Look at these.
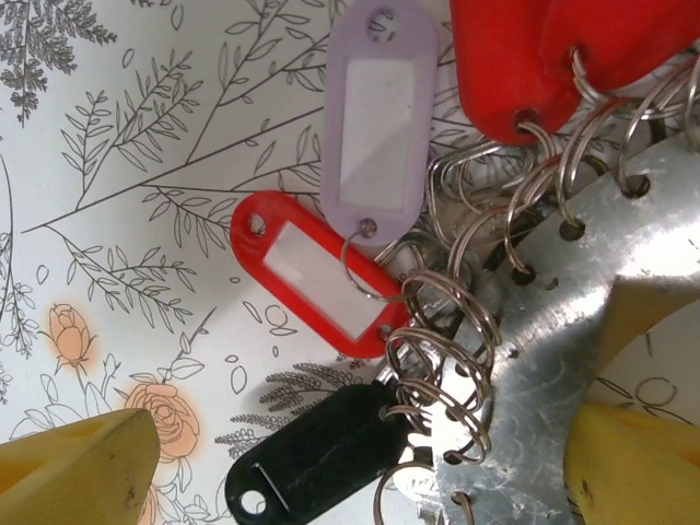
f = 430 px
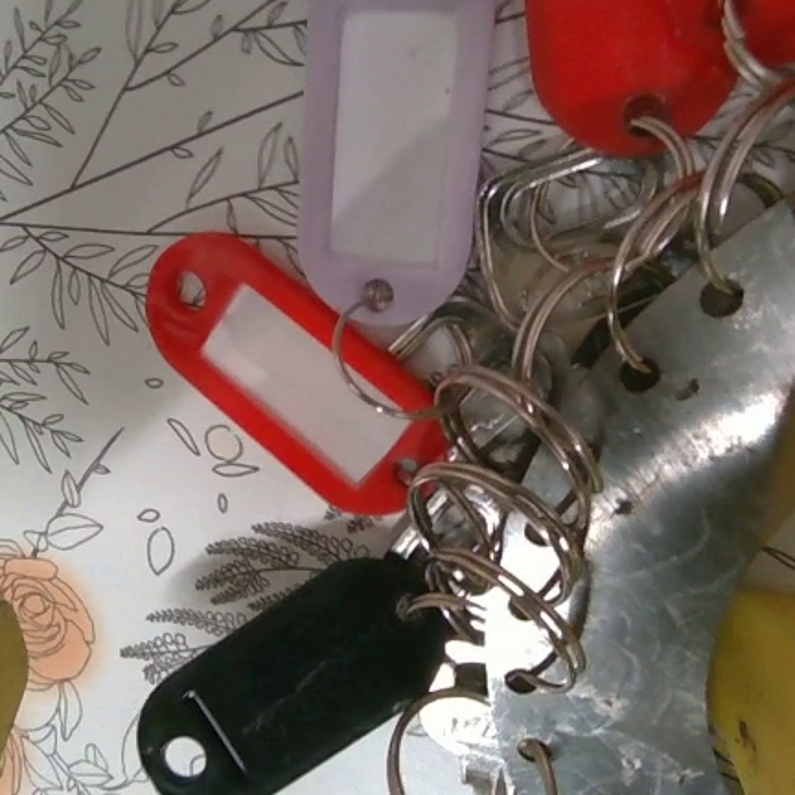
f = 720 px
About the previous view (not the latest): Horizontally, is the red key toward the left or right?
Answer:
right
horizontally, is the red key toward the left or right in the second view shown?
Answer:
right
